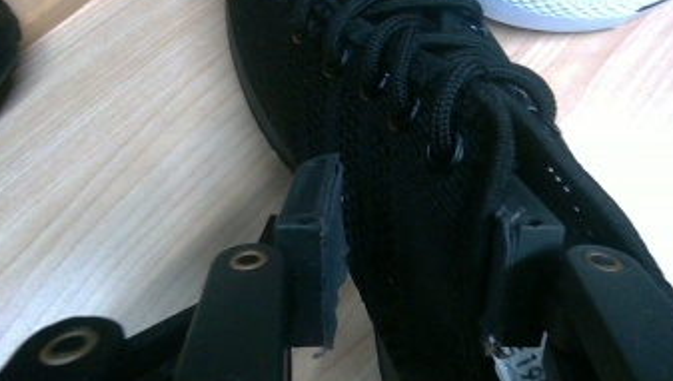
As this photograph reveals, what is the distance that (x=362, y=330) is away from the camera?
177 mm

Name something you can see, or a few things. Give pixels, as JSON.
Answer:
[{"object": "small white tag", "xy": [518, 372]}, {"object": "black laces", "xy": [416, 68]}]

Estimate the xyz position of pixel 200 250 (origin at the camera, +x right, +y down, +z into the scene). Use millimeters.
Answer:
(-56, 25, 182)

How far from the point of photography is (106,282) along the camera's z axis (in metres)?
0.178

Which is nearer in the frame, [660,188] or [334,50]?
[334,50]

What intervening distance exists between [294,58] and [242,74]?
0.050m

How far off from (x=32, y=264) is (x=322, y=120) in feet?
0.457

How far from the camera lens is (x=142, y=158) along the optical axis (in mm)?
191

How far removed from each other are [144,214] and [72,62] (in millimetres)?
81

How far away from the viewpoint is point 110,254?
0.181m

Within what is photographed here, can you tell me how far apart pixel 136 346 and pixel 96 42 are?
184mm

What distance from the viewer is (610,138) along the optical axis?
0.196 meters

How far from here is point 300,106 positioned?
13.7 cm

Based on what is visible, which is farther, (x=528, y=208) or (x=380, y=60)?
(x=380, y=60)

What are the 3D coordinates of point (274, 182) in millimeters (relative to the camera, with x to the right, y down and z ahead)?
(-27, -4, 190)

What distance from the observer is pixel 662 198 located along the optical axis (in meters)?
0.189

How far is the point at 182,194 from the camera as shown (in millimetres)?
188

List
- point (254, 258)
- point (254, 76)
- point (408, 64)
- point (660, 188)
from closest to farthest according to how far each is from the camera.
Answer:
point (254, 258) → point (408, 64) → point (254, 76) → point (660, 188)
